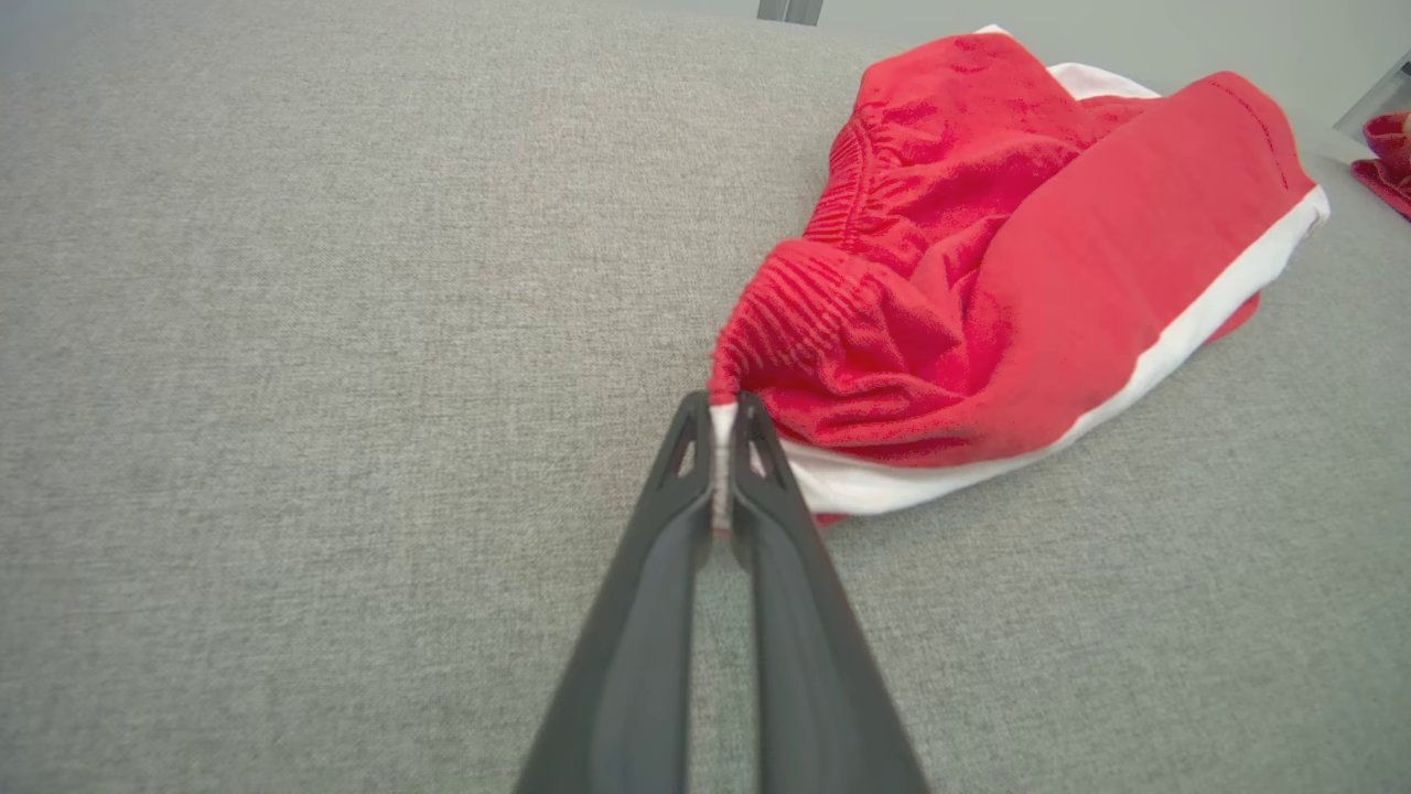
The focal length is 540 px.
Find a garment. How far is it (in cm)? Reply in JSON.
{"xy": [1055, 229], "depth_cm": 16.7}
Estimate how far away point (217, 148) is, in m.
0.19
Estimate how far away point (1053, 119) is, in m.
0.20
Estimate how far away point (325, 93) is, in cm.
21.9
